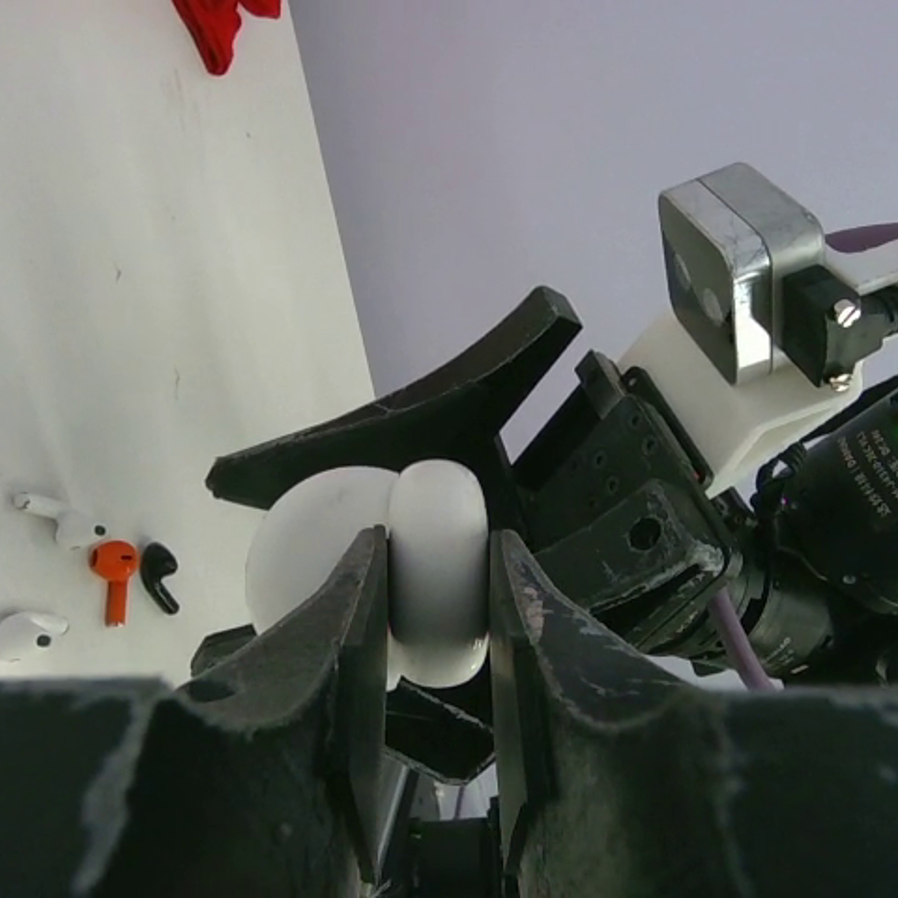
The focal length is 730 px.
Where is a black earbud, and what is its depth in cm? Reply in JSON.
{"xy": [159, 562], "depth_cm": 29.9}
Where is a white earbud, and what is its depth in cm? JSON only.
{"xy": [79, 532], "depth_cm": 25.8}
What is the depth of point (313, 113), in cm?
70.9
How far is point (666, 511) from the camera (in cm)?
15.7
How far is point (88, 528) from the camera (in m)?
0.261
